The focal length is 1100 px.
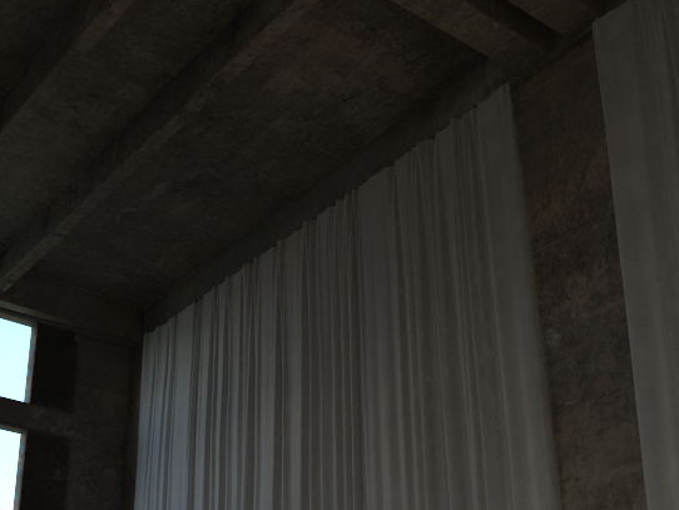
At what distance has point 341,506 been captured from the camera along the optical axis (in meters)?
11.9

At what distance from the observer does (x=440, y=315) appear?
38.1ft

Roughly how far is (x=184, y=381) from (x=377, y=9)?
6.22 meters

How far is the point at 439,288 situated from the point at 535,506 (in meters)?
2.85

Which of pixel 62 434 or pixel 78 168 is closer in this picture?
pixel 78 168

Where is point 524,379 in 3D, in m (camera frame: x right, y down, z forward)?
(1.74, 1.17, 10.40)

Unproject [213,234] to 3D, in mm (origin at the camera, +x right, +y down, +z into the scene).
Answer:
(-1797, -274, 15849)

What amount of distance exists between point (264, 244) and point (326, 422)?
3510 mm

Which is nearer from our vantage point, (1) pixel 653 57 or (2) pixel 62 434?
(1) pixel 653 57

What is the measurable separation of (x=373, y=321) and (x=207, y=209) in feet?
12.3

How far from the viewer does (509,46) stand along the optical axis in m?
11.7

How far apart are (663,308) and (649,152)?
60.4 inches

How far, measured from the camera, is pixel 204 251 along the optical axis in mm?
16239

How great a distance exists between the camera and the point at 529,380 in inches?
407

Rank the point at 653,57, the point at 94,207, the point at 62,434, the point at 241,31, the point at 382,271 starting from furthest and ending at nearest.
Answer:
the point at 62,434, the point at 94,207, the point at 382,271, the point at 241,31, the point at 653,57

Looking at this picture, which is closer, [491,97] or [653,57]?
[653,57]

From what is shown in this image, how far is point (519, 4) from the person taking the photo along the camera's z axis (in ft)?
36.8

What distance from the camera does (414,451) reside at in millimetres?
11300

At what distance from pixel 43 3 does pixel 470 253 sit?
16.9ft

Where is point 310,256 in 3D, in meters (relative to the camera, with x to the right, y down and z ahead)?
(-0.37, 0.03, 13.96)

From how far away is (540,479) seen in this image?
9804 mm

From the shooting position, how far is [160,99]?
1302cm

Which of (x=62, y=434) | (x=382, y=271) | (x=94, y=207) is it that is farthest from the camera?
(x=62, y=434)
